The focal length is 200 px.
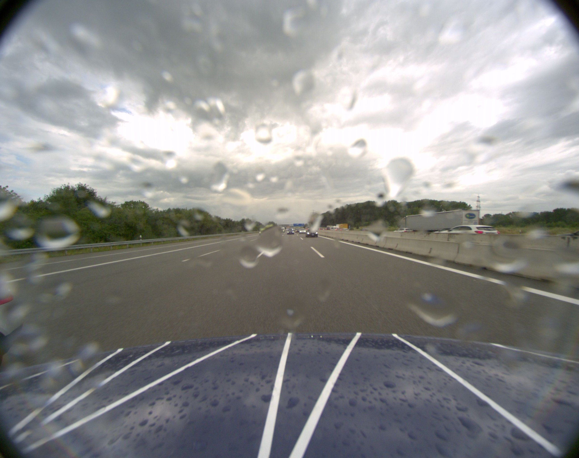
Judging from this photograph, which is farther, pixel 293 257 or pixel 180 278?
pixel 293 257

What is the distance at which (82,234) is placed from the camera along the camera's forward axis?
25739 millimetres

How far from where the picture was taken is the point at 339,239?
26526 mm

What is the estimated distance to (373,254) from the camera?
11.9 meters

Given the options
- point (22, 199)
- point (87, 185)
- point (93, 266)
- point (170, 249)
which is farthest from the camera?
point (87, 185)

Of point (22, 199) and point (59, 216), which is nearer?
point (59, 216)

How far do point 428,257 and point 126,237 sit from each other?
133ft

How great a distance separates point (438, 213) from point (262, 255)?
111ft

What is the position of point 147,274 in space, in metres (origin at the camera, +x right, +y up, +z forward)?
(-5.71, -1.73, 8.09)

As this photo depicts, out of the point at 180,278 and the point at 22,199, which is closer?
the point at 180,278

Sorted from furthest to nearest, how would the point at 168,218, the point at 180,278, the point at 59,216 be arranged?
1. the point at 168,218
2. the point at 59,216
3. the point at 180,278

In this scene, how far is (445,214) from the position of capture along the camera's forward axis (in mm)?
32151

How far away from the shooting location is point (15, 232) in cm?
1984

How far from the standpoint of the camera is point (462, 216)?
28927 mm

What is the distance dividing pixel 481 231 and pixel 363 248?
26.7 ft

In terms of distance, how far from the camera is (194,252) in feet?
51.5

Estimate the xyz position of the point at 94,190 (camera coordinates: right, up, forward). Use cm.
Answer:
(-3666, 755, 3807)

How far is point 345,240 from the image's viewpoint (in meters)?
23.8

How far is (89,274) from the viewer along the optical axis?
27.5ft

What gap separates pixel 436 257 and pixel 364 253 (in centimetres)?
393

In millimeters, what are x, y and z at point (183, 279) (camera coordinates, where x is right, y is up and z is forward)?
(-3770, -1680, 7162)

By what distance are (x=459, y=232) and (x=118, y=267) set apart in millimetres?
22452

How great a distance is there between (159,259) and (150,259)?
0.63 meters
